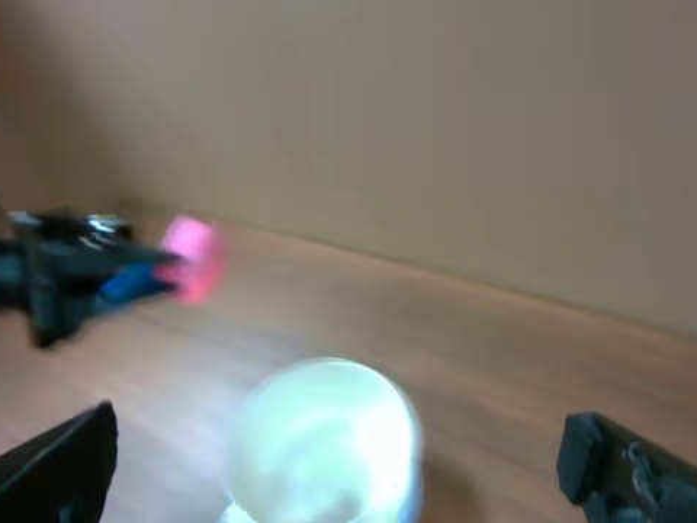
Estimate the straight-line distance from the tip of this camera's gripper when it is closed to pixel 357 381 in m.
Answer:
0.38

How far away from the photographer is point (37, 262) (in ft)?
1.05

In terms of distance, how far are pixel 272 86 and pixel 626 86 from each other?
421 mm

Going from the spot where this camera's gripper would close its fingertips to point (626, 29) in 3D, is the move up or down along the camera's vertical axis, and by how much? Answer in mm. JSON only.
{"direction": "up", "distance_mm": 227}

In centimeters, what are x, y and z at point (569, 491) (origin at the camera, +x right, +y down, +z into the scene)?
(4.5, 4.7, 9.5)

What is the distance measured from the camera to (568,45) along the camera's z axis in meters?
0.42

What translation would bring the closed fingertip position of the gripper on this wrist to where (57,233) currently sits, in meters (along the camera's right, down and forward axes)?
(-0.215, -0.056, 0.250)

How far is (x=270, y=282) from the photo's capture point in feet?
2.42

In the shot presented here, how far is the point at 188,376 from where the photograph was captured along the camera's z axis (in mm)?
627

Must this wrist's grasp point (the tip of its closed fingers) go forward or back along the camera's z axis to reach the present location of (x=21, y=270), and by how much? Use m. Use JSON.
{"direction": "forward", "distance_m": 0.231}

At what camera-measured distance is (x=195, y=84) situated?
0.71m

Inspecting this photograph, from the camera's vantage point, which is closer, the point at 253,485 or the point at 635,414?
the point at 253,485

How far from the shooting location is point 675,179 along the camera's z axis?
0.44 m

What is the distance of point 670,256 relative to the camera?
0.49 meters

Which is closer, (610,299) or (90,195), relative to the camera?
(610,299)

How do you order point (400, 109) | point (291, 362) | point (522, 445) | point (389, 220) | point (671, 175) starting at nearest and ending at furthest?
point (671, 175)
point (522, 445)
point (400, 109)
point (291, 362)
point (389, 220)

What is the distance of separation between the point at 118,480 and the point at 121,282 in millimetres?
312

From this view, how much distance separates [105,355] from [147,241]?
0.27 metres

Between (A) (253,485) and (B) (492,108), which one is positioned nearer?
(A) (253,485)

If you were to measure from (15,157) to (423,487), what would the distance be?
87.4cm

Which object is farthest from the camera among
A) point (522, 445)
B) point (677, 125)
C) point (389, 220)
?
point (389, 220)

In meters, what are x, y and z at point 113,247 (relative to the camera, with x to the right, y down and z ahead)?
(-0.178, -0.010, 0.355)

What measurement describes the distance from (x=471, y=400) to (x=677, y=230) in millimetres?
274

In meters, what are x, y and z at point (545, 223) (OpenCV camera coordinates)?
(0.229, -0.045, 0.547)

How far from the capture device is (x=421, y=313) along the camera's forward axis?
63.4 cm

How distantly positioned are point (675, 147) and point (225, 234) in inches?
26.99

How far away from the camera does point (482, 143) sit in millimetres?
526
